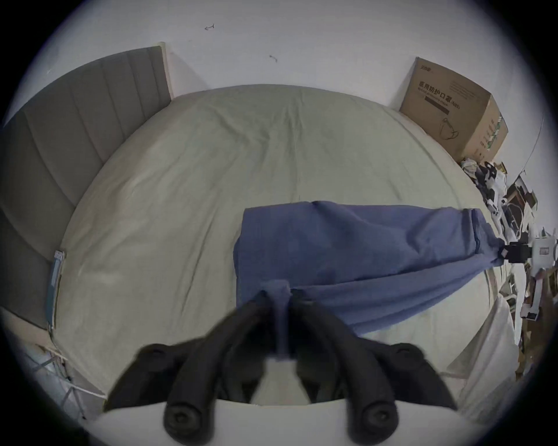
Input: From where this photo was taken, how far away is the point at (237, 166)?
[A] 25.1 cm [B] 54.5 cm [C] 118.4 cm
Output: A
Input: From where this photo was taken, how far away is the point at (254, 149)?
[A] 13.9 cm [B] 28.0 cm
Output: B
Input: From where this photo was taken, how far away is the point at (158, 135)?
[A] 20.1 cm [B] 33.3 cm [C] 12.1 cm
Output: B
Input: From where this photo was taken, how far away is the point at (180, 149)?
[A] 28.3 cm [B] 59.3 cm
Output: A
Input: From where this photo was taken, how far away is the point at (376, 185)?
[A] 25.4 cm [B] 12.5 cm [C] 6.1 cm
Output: A
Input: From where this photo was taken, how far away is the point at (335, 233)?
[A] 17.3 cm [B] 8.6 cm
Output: A
